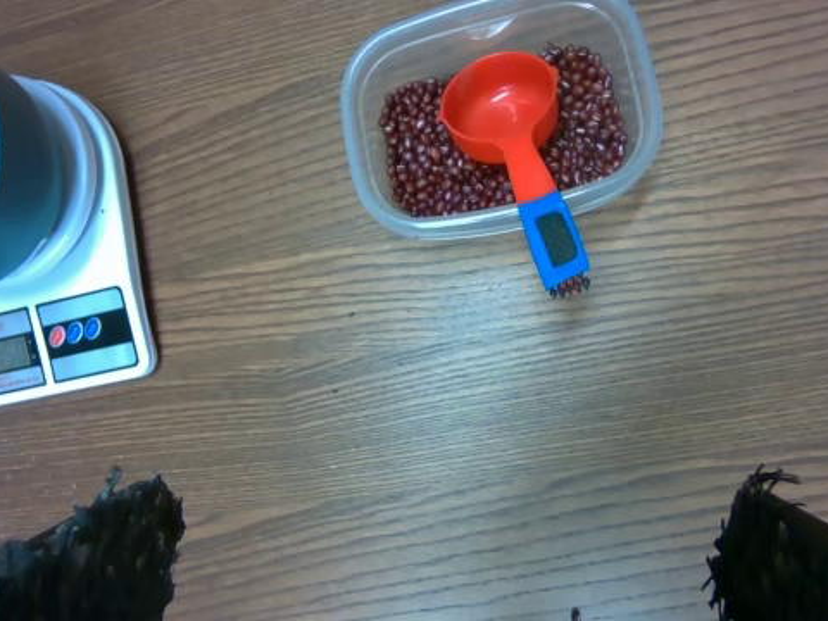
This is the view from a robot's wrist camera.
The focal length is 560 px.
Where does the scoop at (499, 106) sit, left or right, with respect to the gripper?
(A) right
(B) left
A
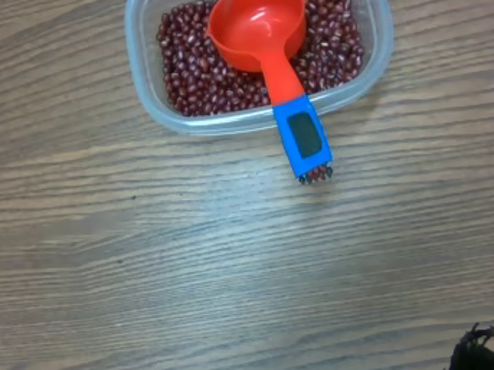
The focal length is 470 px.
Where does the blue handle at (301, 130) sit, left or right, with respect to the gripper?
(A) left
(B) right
B
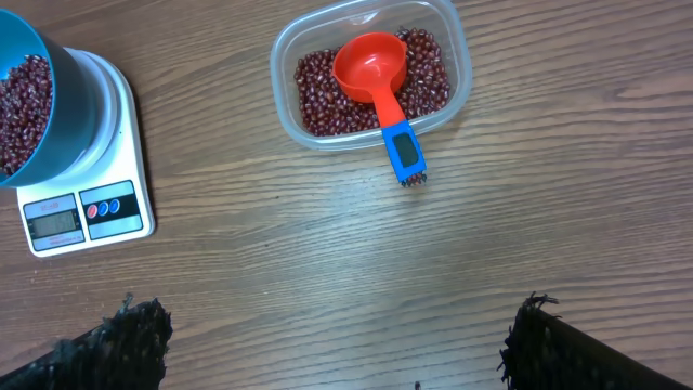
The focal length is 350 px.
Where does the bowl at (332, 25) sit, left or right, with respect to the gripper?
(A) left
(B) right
A
